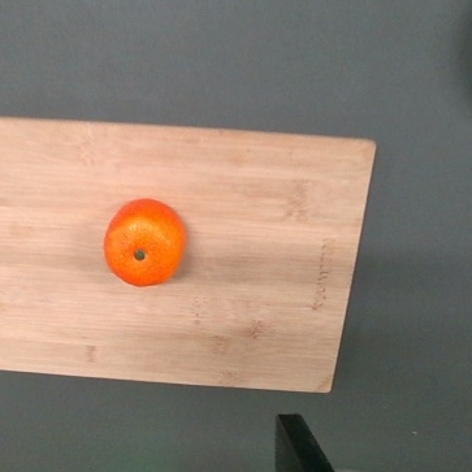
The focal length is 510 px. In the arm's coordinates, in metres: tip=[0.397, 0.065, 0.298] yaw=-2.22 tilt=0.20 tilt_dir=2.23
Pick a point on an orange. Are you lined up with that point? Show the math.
Orange: at (146, 238)
Going straight down, the gripper lands at: (165, 252)
Gap right in the picture ≈ -0.014 m
Gap up in the picture ≈ 0.011 m
Picture right, in the arm's axes = (cos(yaw), sin(yaw)) = (cos(-2.22), sin(-2.22)) = (-0.605, -0.797)
Picture up, in the arm's axes = (-sin(yaw), cos(yaw)) = (0.797, -0.605)
Move = gap right · picture right + gap up · picture up = -0.014 · (-0.605, -0.797) + 0.011 · (0.797, -0.605) = (0.017, 0.005) m
Target = tip + move = (0.397, 0.065) + (0.017, 0.005) = (0.414, 0.070) m
Distance to move = √(0.017² + 0.005²) = 0.018 m
Lined up (within 0.02 m)? 0.018 < 0.02, so yes
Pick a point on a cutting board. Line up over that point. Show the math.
Cutting board: at (250, 314)
Going straight down, the gripper lands at: (165, 252)
Gap right in the picture ≈ 0.075 m
Gap up in the picture ≈ -0.075 m
Picture right, in the arm's axes = (cos(yaw), sin(yaw)) = (cos(-2.22), sin(-2.22)) = (-0.605, -0.797)
Picture up, in the arm's axes = (-sin(yaw), cos(yaw)) = (0.797, -0.605)
Move = gap right · picture right + gap up · picture up = 0.075 · (-0.605, -0.797) + (-0.075) · (0.797, -0.605) = (-0.105, -0.014) m
Target = tip + move = (0.397, 0.065) + (-0.105, -0.014) = (0.292, 0.051) m
Distance to move = √((-0.105)² + (-0.014)²) = 0.106 m
Already lined up (within 0.02 m)? 0.106 ≥ 0.02, so no
